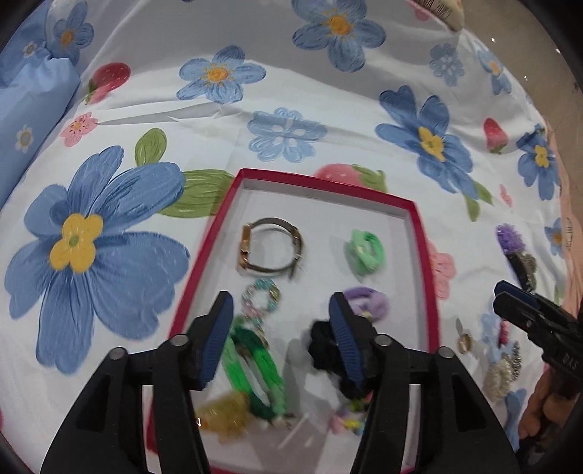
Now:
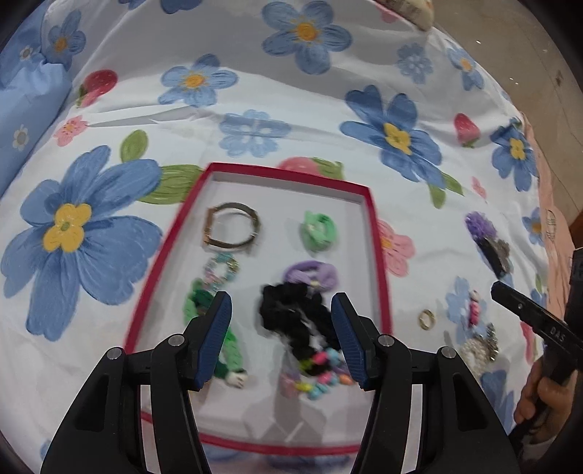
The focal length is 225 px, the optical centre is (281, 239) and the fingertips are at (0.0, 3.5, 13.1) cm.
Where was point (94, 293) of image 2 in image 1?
[111, 324]
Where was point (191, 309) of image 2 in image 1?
[230, 349]
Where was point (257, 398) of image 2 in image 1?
[307, 443]
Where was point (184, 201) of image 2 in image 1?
[214, 215]
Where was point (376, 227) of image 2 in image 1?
[425, 248]
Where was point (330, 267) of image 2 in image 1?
[381, 295]
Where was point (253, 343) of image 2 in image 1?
[301, 384]
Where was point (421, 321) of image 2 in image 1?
[460, 346]
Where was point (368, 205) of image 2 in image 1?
[414, 222]
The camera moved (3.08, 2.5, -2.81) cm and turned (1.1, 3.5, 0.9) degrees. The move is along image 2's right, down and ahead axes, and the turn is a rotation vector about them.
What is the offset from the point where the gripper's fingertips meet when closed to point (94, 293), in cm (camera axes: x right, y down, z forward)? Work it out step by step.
Match in image 1: (111, 324)
Lens distortion: too large to triangulate
Estimated depth ≈ 15.8 cm
Right of the camera ≈ -18.2 cm
Down from the camera ≈ 5.2 cm
Offset = (right, down, depth) - fingertips = (-18.2, 5.2, 15.8) - (0.0, 3.5, 13.1) = (-18.2, 1.7, 2.7) cm
Between the fingers? no
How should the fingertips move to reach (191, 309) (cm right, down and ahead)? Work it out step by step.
Match in image 1: (230, 349)
Lens distortion: too large to triangulate
Estimated depth ≈ 17.1 cm
Right of the camera ≈ -7.5 cm
Down from the camera ≈ 5.8 cm
Offset = (right, down, depth) - fingertips = (-7.5, 5.8, 17.1) - (0.0, 3.5, 13.1) = (-7.5, 2.3, 4.0) cm
Between the fingers? no
